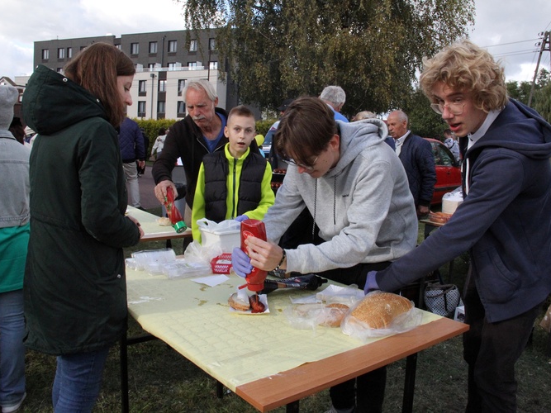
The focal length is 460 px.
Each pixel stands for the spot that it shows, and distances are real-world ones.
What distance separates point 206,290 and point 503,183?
1257 millimetres

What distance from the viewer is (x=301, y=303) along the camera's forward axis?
5.94ft

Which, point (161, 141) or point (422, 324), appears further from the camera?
point (161, 141)

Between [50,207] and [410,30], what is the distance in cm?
1578

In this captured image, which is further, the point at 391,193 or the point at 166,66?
the point at 166,66

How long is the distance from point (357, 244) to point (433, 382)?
180cm

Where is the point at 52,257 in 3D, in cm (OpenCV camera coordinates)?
(-74, 17, 156)

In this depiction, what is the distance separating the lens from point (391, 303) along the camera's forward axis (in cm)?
157

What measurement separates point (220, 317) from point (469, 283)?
102cm

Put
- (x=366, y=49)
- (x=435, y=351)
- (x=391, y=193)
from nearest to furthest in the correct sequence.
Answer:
1. (x=391, y=193)
2. (x=435, y=351)
3. (x=366, y=49)

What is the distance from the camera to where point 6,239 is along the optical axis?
2.43 meters

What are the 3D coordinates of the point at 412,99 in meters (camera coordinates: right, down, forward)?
(4.88, -3.80, 16.40)

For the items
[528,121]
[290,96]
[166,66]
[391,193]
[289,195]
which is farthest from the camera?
[166,66]

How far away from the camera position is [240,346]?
1.43 meters

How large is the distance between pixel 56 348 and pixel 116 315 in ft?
0.68

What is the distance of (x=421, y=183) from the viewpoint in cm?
524

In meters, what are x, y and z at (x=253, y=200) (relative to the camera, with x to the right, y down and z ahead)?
(-0.15, -0.04, 3.05)

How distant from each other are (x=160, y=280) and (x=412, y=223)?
117 cm

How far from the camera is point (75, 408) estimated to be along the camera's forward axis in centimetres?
163

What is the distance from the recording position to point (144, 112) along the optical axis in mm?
51173

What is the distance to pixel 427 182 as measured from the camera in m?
5.22

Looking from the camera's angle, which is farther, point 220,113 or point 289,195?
point 220,113

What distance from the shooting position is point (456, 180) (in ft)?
30.6
